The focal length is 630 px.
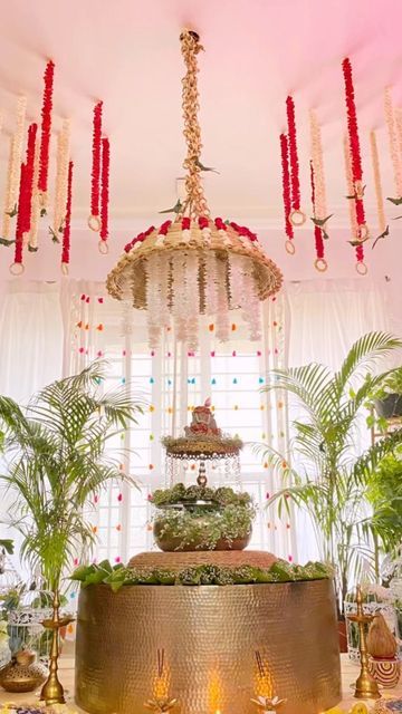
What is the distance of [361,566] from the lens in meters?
4.35

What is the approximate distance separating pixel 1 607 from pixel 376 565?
98.6 inches

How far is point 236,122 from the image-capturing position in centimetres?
447

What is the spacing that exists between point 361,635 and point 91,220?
2.47m

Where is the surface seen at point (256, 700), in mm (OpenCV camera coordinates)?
(205, 1272, 2322)

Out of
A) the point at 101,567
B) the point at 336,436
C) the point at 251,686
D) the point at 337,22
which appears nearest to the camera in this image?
the point at 251,686

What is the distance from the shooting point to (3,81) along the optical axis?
3.95m

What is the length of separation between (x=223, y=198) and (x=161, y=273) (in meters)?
3.22

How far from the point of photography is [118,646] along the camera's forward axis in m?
2.54

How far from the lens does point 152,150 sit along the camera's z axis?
4797mm

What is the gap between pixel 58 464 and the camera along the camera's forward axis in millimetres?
4336

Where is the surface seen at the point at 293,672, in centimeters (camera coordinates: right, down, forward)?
(37, 127, 252)

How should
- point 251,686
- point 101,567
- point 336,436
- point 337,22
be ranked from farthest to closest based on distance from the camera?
point 336,436 → point 337,22 → point 101,567 → point 251,686

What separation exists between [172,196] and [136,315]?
8.94 feet

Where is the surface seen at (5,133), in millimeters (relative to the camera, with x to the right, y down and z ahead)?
(-1407, -1607, 4500)

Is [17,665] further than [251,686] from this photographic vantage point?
Yes

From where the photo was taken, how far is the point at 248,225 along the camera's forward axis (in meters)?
5.92

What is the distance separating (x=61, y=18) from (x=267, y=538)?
4070 millimetres

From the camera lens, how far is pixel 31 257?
227 inches

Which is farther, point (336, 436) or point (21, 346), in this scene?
point (21, 346)

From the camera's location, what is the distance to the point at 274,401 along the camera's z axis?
5.46 meters

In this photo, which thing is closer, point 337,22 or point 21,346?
point 337,22

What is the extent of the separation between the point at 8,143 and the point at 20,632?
3370 millimetres
